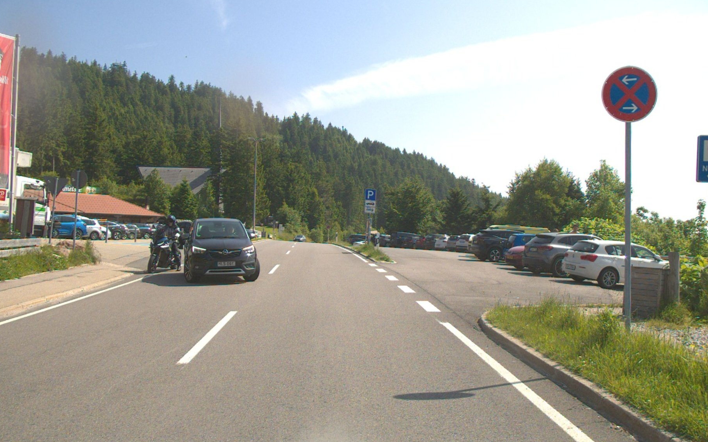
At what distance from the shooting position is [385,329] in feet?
30.1

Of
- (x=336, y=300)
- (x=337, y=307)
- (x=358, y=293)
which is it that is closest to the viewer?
(x=337, y=307)

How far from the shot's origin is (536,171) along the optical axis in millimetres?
59436

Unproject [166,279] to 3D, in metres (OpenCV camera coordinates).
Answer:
(-5.06, 1.51, 17.00)

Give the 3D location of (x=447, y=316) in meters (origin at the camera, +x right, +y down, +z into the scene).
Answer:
(1.55, 1.52, 10.49)

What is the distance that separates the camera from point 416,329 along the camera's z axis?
9031mm

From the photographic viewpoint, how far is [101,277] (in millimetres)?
16682

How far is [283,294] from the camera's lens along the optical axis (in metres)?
13.4

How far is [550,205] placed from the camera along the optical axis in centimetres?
5680

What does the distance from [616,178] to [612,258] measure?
39.6 meters

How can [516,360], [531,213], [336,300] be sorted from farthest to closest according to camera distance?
1. [531,213]
2. [336,300]
3. [516,360]

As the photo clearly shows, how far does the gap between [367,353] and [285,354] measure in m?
0.97

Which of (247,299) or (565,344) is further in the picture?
(247,299)

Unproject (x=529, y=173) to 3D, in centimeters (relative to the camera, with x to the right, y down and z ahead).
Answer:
(1643, -423, 5911)

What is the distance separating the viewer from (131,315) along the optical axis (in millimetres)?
10452

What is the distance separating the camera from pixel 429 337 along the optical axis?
28.2 ft

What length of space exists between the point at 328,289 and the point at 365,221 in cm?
2000

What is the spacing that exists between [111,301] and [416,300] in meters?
6.01

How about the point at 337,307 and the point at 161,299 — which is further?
the point at 161,299

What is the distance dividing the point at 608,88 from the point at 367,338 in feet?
13.6

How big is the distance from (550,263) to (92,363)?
18.4 meters

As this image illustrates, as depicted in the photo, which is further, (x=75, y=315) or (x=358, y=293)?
(x=358, y=293)

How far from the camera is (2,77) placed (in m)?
16.9
